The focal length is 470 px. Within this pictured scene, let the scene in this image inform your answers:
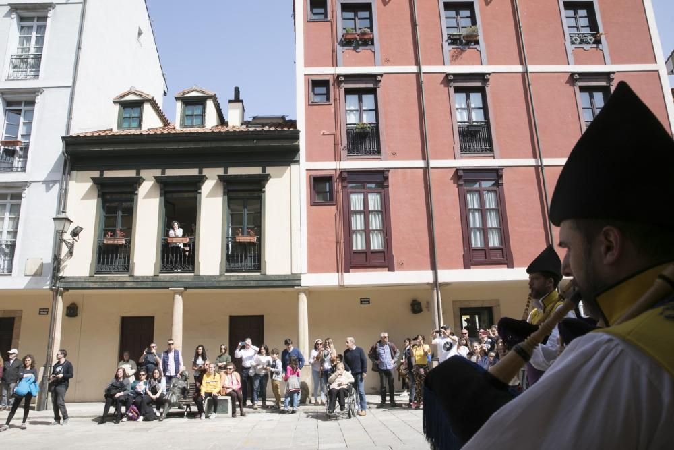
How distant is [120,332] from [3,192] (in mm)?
6524

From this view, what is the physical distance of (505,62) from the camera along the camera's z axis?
58.3 feet

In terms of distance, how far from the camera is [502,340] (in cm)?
254

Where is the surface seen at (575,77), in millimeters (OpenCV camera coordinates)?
(8842, -5437, 17531)

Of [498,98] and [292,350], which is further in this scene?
[498,98]

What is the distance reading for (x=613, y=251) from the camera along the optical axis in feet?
3.64

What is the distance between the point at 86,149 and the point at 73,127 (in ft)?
4.82

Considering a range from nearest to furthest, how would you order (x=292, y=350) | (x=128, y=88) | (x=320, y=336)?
(x=292, y=350)
(x=320, y=336)
(x=128, y=88)

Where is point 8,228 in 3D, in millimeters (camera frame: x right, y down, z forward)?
(-11617, 119, 16750)

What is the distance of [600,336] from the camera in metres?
0.90

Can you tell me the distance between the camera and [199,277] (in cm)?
1590

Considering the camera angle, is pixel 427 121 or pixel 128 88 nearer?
pixel 427 121

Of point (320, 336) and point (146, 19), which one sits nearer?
point (320, 336)

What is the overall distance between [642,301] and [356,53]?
18.0m

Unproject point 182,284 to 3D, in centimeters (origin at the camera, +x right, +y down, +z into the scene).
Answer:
(-515, 198, 1584)

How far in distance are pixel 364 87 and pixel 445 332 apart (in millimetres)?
9297

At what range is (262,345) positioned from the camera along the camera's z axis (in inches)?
663

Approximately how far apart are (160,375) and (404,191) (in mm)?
9675

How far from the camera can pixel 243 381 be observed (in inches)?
590

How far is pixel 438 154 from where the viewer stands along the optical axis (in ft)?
55.4

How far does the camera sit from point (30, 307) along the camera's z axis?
58.1 ft

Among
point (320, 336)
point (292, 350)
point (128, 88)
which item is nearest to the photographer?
point (292, 350)

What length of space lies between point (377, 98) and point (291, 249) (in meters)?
6.38
